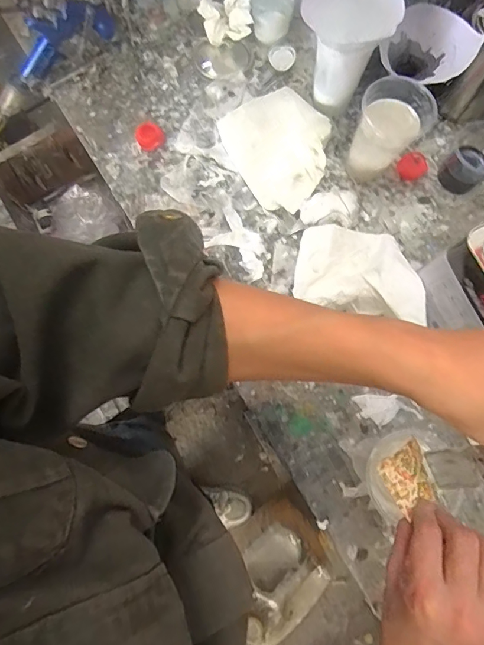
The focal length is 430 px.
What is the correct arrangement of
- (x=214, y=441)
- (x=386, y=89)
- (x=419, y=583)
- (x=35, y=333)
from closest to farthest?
(x=35, y=333) < (x=419, y=583) < (x=386, y=89) < (x=214, y=441)

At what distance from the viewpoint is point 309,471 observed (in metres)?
0.560

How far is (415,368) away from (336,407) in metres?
0.348

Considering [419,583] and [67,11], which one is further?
[67,11]

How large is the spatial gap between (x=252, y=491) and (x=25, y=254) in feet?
4.089

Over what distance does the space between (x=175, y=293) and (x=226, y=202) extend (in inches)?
16.42

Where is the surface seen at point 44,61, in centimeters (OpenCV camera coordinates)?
(-31.5, -41.8, 64.8)

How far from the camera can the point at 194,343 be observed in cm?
23.4

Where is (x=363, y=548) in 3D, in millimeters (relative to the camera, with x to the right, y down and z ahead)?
(141, 259, 542)

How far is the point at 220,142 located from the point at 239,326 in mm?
465

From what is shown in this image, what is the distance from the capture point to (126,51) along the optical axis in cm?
66.1

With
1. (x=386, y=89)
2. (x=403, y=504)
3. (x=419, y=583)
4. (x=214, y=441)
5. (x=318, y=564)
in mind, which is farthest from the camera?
(x=214, y=441)

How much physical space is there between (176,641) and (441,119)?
70.6cm

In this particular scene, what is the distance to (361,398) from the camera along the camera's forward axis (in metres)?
0.572

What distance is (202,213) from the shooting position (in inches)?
24.23

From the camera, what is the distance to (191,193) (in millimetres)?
623

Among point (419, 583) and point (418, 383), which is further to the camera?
point (419, 583)

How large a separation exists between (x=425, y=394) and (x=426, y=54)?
1.832 feet

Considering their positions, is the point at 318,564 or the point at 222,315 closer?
the point at 222,315

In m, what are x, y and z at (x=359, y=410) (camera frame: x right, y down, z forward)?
(0.149, 0.108, 0.570)

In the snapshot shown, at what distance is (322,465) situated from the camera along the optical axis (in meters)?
0.559

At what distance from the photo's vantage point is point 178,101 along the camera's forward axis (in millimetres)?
649

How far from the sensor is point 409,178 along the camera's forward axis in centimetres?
62.4
